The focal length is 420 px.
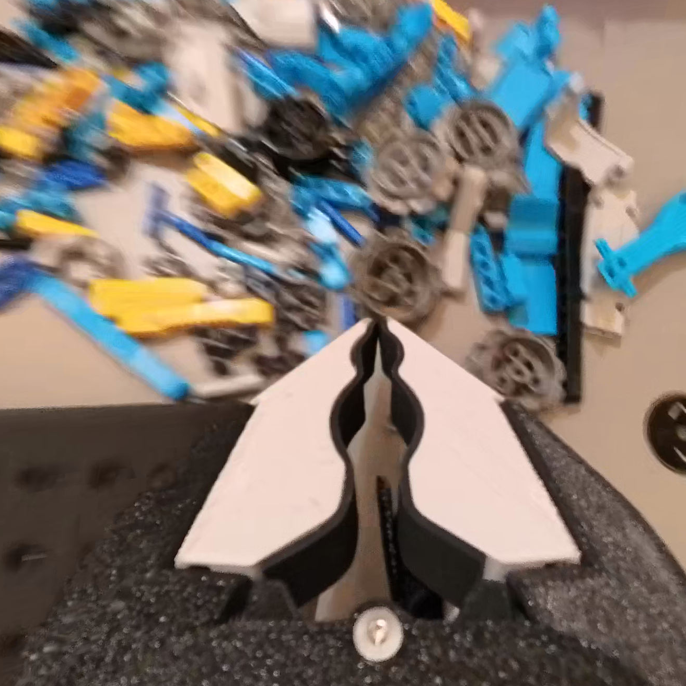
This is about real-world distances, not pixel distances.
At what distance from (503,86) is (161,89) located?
153 millimetres

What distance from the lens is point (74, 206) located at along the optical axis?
19.0 cm

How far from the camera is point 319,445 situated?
0.275ft

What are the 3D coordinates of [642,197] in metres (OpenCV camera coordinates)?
(0.147, -0.070, 0.195)

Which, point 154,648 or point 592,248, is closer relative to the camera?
point 154,648

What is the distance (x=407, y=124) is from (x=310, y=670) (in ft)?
0.67

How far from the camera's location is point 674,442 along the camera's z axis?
162 mm

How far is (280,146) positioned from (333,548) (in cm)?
16.2

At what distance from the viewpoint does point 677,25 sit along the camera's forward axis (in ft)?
0.74

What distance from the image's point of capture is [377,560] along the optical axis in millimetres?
150

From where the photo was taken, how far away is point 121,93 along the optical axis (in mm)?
195

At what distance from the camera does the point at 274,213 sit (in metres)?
0.18

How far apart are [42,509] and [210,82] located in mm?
177

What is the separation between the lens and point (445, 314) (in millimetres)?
178

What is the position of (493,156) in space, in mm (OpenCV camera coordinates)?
(67, -81, 182)

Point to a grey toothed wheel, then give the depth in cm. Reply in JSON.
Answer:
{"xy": [394, 270], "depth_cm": 16.8}

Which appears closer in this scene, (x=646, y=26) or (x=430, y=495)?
(x=430, y=495)
